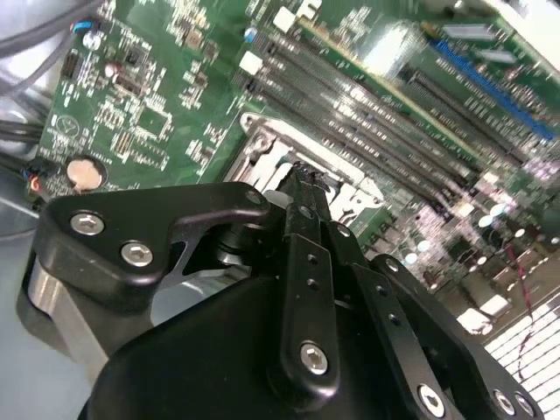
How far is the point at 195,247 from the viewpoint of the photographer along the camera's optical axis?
0.10 m

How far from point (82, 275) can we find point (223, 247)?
0.152ft

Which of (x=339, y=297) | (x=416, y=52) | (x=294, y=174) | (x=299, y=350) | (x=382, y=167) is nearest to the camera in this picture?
(x=299, y=350)

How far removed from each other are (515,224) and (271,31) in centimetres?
19.3

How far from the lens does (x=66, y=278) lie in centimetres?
6.7

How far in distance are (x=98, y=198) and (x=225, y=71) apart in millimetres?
125

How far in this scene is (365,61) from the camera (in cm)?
18.0

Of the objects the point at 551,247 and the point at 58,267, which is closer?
the point at 58,267

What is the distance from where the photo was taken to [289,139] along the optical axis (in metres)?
0.20

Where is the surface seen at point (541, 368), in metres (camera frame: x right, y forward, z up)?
(0.155, 0.202, -0.094)

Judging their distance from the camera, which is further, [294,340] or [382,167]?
[382,167]

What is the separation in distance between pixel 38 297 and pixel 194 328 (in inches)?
1.40

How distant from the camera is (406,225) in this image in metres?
0.23

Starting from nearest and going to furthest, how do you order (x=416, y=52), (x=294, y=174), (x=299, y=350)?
(x=299, y=350) → (x=294, y=174) → (x=416, y=52)

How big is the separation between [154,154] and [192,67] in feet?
0.18

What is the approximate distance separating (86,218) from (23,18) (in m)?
0.18

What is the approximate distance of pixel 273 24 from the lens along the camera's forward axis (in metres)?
0.17

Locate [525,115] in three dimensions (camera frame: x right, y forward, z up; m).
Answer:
(0.129, 0.180, 0.049)

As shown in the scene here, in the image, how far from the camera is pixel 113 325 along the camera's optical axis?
0.07 meters

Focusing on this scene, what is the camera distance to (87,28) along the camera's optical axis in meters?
0.17

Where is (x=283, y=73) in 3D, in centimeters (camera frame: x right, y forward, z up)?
(0.3, 17.9, 7.0)

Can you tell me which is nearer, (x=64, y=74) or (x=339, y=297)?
(x=339, y=297)

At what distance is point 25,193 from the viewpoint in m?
0.21
